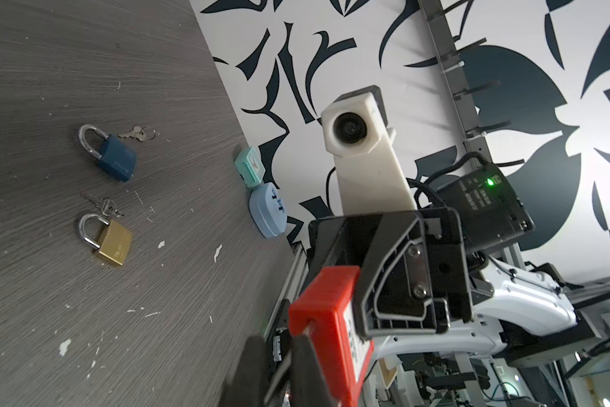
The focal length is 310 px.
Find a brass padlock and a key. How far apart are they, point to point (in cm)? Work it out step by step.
Brass padlock: pixel (114, 239), depth ≈ 29.5 cm
Key: pixel (105, 204), depth ≈ 30.6 cm
Difference in the image plane ≈ 3.4 cm
Depth difference = 30.6 - 29.5 = 1.1 cm
Distance = √(difference in the image plane² + depth difference²) = √(3.4² + 1.1²) = 3.6 cm
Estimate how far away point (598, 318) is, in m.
0.633
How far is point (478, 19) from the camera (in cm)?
59.9
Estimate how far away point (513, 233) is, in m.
0.225
